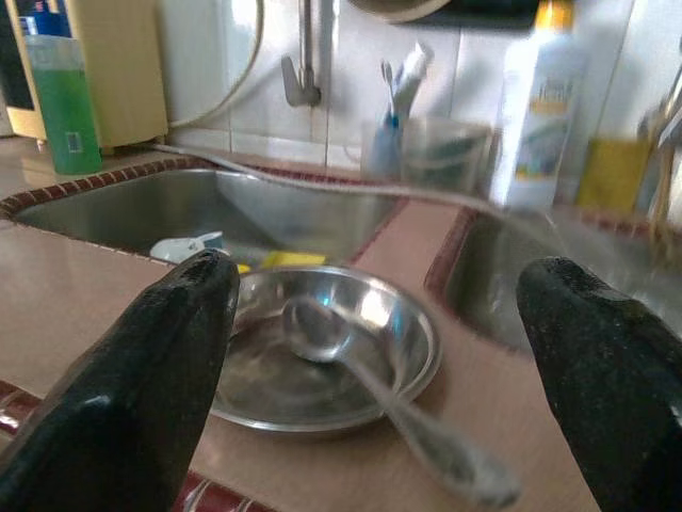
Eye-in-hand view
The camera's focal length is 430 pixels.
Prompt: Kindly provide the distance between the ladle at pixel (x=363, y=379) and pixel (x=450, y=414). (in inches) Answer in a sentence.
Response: distance from the ladle at pixel (x=363, y=379) to pixel (x=450, y=414) is roughly 1.8 inches

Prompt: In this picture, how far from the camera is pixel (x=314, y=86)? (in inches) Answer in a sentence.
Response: From the lens, pixel (x=314, y=86) is about 25.8 inches away.

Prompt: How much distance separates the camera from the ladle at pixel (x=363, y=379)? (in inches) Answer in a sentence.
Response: Looking through the camera, the ladle at pixel (x=363, y=379) is about 8.5 inches away.

